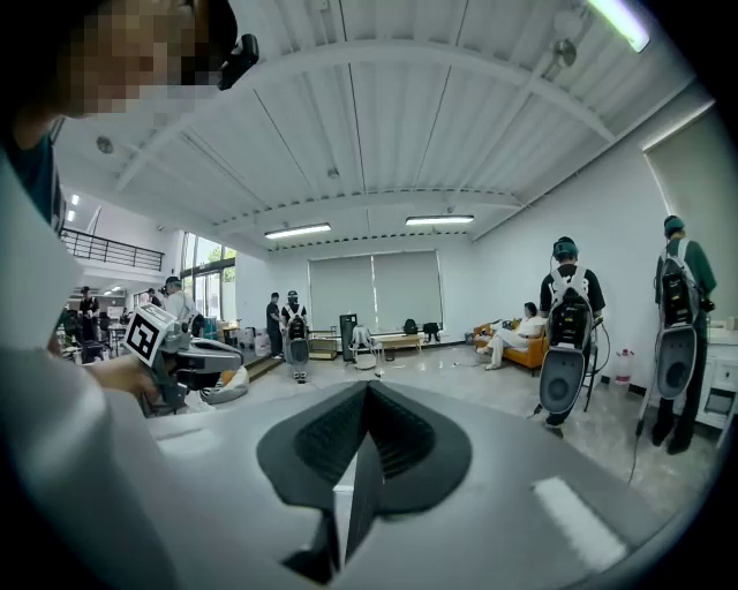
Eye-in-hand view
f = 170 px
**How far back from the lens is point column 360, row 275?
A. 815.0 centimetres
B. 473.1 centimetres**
B

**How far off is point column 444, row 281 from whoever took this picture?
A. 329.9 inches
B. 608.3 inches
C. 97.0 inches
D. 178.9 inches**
D

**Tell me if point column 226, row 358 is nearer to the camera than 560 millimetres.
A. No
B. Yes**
B

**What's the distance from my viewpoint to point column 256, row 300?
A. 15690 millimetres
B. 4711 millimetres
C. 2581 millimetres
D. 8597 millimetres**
B

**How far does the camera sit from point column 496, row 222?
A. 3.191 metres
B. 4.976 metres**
A

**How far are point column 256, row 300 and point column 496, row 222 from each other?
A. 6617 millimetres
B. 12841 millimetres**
A

